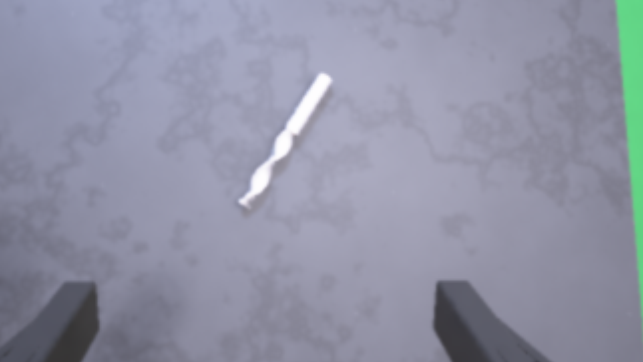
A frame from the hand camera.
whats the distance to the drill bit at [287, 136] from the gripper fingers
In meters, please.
Distance is 0.205 m.
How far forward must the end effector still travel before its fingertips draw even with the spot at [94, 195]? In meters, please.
I'd say 0.188 m.
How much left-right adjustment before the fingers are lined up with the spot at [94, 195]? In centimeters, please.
It's 10.0 cm to the left.
